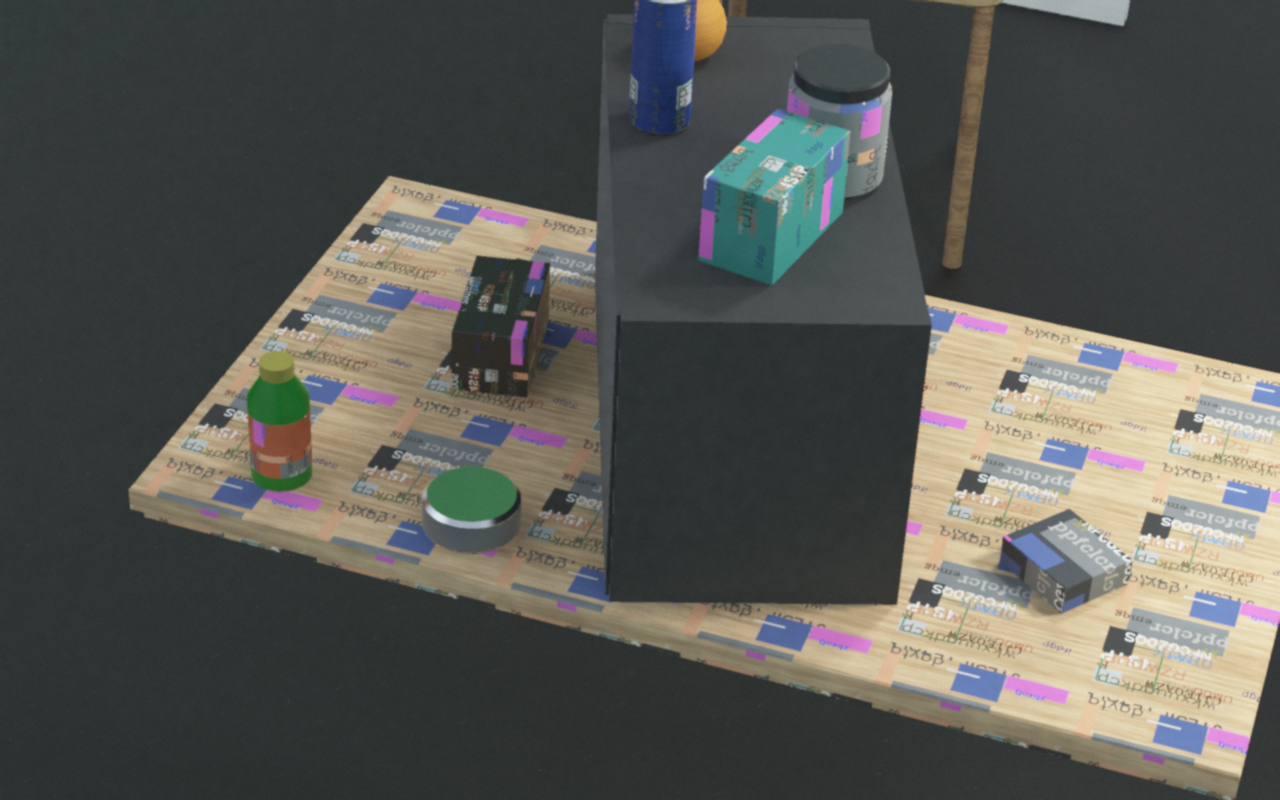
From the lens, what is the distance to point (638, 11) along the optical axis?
7.498 feet

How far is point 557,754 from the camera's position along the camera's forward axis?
316.6cm

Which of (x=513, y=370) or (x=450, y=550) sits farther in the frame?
(x=513, y=370)

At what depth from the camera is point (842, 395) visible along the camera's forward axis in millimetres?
2166

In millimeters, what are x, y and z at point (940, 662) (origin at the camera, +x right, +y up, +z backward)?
(246, -215, -2240)

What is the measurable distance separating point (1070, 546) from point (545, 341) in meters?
0.557

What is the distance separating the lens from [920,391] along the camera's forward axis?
2.166 m

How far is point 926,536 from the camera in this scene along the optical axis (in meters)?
2.372

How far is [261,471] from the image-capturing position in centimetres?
237.9

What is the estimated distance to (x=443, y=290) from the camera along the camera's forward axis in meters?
2.651

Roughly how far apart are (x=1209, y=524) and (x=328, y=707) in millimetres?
1215

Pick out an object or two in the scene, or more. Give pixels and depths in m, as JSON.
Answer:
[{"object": "can", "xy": [471, 510], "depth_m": 2.321}, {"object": "box", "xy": [773, 196], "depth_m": 2.124}]

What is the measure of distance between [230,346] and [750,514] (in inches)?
67.18

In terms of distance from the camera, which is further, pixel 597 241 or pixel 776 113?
pixel 597 241

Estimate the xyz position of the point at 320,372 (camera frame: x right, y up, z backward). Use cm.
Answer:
(-29.6, 2.5, -253.4)

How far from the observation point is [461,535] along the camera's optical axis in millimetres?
2312

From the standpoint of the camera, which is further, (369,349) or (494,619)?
(494,619)

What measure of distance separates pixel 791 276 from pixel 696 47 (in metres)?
0.330
